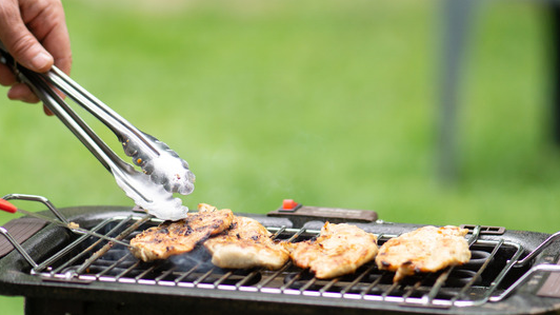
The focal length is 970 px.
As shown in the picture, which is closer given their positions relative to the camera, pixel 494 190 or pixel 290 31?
pixel 494 190

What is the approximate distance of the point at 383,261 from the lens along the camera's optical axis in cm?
213

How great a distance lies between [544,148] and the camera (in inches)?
264

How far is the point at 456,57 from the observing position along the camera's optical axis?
588 cm

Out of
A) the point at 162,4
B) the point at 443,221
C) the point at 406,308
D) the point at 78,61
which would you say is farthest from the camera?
the point at 162,4

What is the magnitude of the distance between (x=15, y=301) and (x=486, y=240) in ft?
9.59

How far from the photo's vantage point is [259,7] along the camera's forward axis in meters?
9.92

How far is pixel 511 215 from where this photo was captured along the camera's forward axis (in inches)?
215

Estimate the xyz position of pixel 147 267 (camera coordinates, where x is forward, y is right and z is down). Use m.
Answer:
(2.25, -0.31, 0.25)

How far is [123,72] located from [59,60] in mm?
5330

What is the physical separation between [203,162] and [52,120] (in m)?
1.37

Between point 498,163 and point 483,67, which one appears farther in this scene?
point 483,67

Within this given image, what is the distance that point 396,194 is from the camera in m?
5.88

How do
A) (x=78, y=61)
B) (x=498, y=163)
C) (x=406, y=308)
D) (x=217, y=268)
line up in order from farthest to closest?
(x=78, y=61) > (x=498, y=163) > (x=217, y=268) > (x=406, y=308)

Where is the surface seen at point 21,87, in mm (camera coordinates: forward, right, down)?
(2742, -729, -196)

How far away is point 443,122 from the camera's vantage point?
607cm

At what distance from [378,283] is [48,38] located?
1208 mm

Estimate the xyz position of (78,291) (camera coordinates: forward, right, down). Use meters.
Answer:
(2.00, -0.42, 0.28)

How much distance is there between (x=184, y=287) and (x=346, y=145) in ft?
16.2

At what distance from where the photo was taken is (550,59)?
6676mm

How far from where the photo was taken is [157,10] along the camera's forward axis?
963cm

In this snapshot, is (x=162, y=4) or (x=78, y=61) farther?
(x=162, y=4)

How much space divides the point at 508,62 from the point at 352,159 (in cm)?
277
